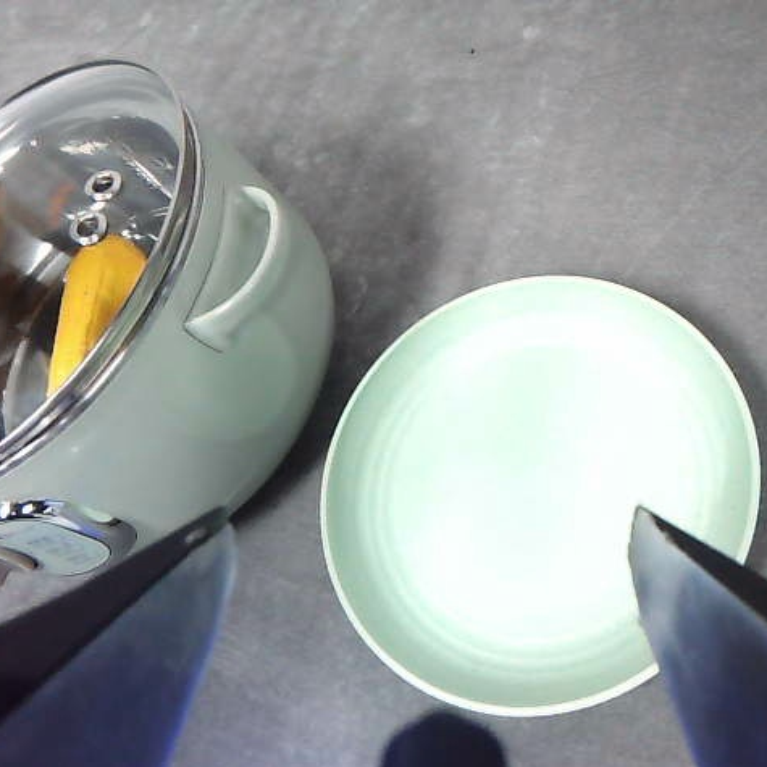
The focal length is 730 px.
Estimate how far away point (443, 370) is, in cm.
38.4
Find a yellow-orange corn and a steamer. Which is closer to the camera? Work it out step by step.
Yellow-orange corn: at (94, 309), depth ~ 39.6 cm
Steamer: at (228, 389), depth ~ 33.8 cm
Comparison: 33.8 < 39.6
Closer to the camera: steamer
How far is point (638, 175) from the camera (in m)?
0.398
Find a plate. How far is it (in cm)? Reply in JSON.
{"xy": [541, 486], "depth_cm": 34.2}
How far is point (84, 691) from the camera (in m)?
0.084
